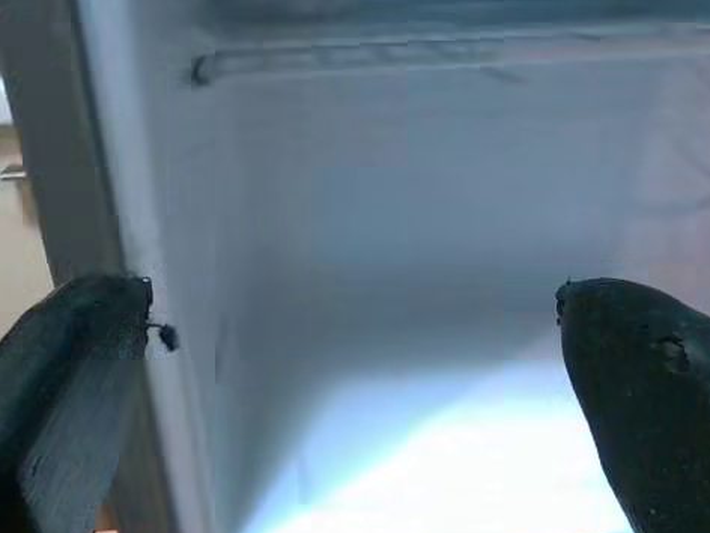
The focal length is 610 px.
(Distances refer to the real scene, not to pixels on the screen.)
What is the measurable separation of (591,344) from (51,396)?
0.243 feet

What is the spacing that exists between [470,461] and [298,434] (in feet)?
0.275

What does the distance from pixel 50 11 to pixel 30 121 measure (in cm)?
3.0

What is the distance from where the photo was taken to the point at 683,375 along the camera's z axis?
73 millimetres

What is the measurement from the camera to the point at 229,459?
0.920 ft

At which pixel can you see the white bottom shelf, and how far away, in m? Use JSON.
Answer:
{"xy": [432, 465], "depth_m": 0.296}

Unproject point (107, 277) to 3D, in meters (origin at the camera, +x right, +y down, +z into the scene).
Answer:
(-0.038, 0.002, 0.090)

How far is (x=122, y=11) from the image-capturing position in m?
0.156

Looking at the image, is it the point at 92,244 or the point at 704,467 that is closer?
the point at 704,467

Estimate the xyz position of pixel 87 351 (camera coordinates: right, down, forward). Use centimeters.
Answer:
(-3.3, 1.0, 7.3)

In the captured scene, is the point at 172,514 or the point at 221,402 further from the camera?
the point at 221,402

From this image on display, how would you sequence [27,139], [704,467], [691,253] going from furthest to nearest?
[691,253]
[27,139]
[704,467]

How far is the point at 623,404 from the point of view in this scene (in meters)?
0.085

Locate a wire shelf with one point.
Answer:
(462, 45)

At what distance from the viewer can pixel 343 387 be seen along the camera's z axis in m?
0.344

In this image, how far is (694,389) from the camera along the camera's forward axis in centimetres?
7.1

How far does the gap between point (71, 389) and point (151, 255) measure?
4.94 inches

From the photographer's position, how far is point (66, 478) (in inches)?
2.70

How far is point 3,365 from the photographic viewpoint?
0.065 metres
